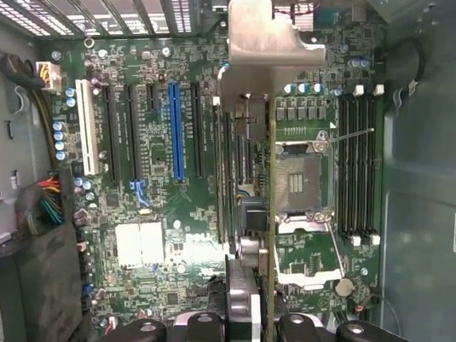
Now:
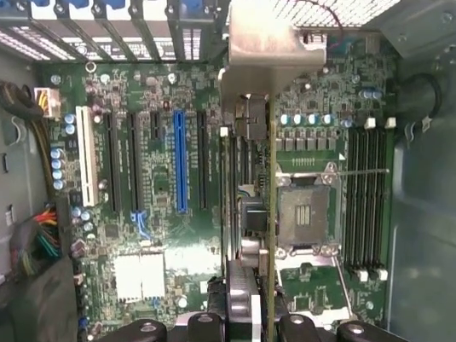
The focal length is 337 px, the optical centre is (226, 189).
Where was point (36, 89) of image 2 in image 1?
[37, 63]
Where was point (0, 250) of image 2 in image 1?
[6, 209]
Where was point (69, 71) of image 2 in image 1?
[69, 47]
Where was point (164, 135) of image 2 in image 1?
[160, 106]
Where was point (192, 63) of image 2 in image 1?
[185, 37]
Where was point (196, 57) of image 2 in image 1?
[188, 30]
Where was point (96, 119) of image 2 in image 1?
[95, 92]
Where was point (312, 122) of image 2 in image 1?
[302, 91]
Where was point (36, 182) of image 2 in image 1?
[39, 151]
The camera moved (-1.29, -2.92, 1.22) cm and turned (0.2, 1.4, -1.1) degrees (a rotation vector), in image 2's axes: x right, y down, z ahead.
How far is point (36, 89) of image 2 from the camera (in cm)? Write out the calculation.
In image 1: (37, 63)
Lens distortion: small
Corrected for the turn = (37, 63) rotated by (-0.2, -1.4, 1.1) degrees = (29, 59)
Parallax in y = 59 - 89 = -30 px
Pixels from centre = 59 - 189 = -130 px
Depth = (focal length * move down - pixels from centre * move ahead) / parallax = (337 * (-2.92) - (-130) * 1.22) / (-30) = (-984.04 - (-158.6)) / (-30) = -825.44 / (-30) = 27.5 cm
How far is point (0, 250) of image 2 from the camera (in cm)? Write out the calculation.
In image 1: (6, 209)
Lens distortion: small
Corrected for the turn = (6, 209) rotated by (-0.2, -1.4, 1.1) degrees = (-6, 206)
Parallax in y = 206 - 250 = -44 px
Pixels from centre = 206 - 189 = 17 px
Depth = (focal length * move down - pixels from centre * move ahead) / parallax = (337 * (-2.92) - 17 * 1.22) / (-44) = (-984.04 - 20.74) / (-44) = -1004.78 / (-44) = 22.8 cm
